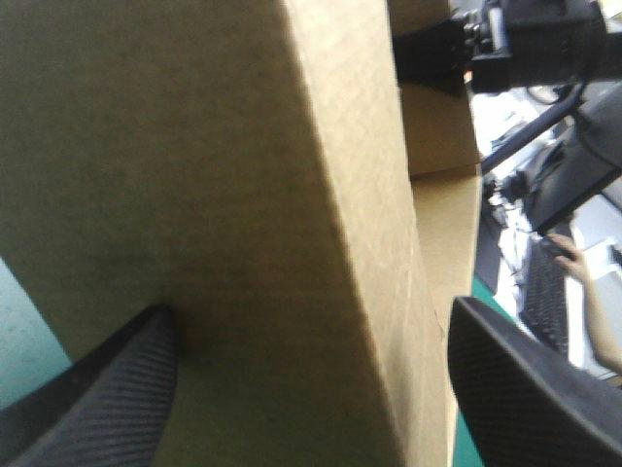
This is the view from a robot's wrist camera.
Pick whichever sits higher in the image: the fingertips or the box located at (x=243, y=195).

the box located at (x=243, y=195)

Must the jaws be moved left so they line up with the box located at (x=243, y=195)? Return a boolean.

true

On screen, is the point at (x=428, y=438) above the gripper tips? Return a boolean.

false

